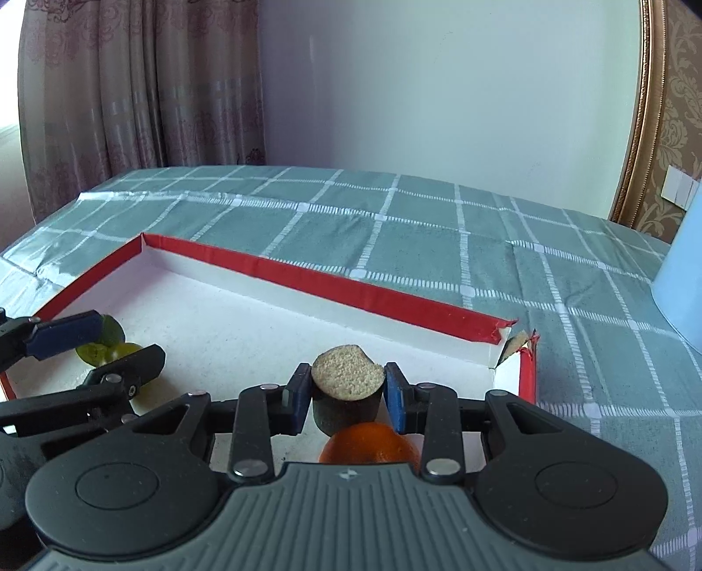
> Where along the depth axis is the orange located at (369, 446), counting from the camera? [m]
0.12 m.
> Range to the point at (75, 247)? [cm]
31 cm.
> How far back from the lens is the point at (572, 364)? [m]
0.19 m.
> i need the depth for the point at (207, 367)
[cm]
19 cm.
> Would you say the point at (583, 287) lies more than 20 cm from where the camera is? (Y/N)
Y.
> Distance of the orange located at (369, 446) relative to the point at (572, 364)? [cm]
17 cm.
